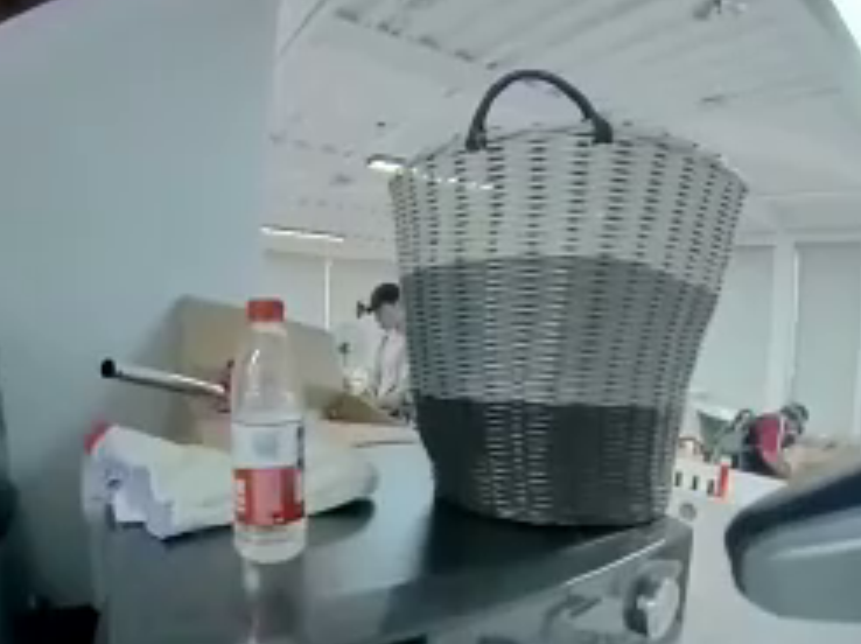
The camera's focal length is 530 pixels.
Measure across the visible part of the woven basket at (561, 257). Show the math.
Actual span ≈ 35.2 cm
Edges: (401, 265), (696, 339)
Span in pixels = √((696 - 401)² + (339 - 265)²) = 304 px
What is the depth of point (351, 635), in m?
0.339
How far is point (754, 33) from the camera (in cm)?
192.7
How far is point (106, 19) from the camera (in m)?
1.318
